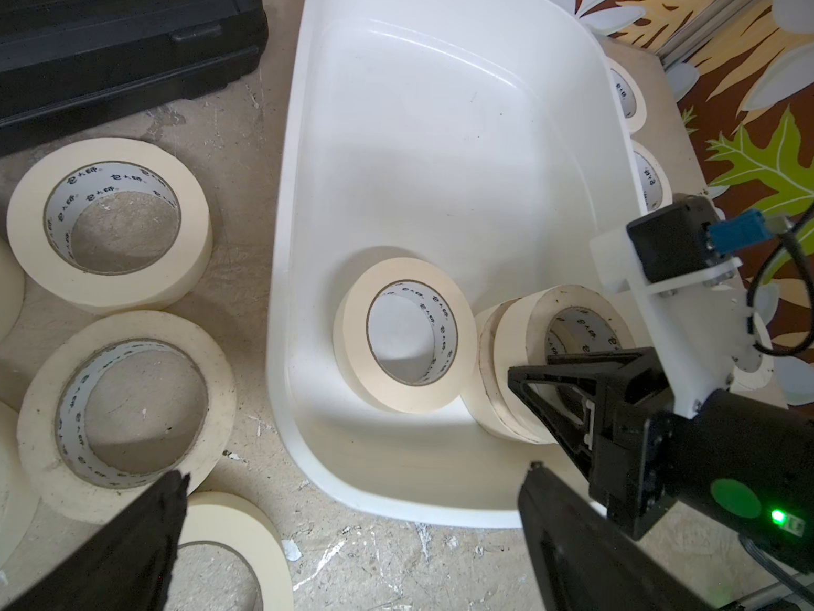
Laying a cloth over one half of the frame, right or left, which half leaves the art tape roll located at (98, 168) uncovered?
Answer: right
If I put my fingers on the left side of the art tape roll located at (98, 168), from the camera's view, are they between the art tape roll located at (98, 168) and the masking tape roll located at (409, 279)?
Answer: no
